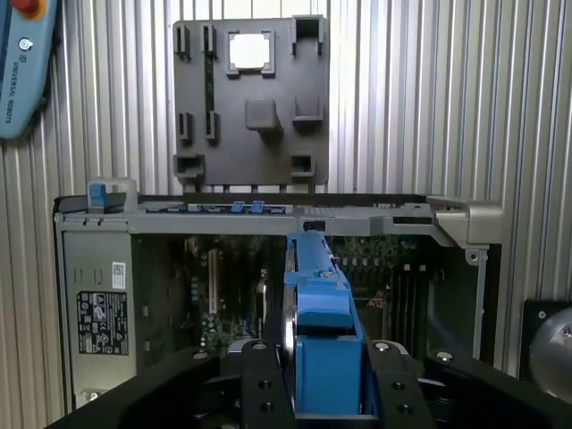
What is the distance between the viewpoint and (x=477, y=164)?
1.555 ft

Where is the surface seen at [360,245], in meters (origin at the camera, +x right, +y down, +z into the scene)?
(0.098, 0.035, 0.468)

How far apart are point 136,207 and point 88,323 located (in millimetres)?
121

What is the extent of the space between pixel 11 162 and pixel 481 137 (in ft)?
2.154

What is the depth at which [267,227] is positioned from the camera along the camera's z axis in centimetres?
32.0

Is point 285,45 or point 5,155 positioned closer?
point 285,45

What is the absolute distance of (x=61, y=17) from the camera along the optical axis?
47.7 cm

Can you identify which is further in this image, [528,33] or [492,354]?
[528,33]

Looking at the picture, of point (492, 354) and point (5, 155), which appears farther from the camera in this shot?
point (5, 155)

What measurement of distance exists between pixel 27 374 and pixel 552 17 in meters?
0.892

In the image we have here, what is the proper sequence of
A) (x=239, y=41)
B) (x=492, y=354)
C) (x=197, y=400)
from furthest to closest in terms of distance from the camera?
(x=239, y=41)
(x=492, y=354)
(x=197, y=400)

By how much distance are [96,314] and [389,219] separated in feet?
0.970

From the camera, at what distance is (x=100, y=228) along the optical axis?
1.074 feet

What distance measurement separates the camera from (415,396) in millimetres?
87

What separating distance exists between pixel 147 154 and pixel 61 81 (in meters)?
0.155

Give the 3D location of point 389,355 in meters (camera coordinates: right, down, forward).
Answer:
(0.032, 0.043, 0.110)

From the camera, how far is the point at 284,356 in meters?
0.120

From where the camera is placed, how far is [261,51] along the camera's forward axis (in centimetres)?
45.1

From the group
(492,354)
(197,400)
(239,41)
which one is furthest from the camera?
(239,41)

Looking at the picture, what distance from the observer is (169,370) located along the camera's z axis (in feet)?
0.325

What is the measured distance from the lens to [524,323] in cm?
49.6

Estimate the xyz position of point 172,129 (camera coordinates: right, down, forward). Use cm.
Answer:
(-15.8, -12.4, 48.5)

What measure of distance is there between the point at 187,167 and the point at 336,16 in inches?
11.04
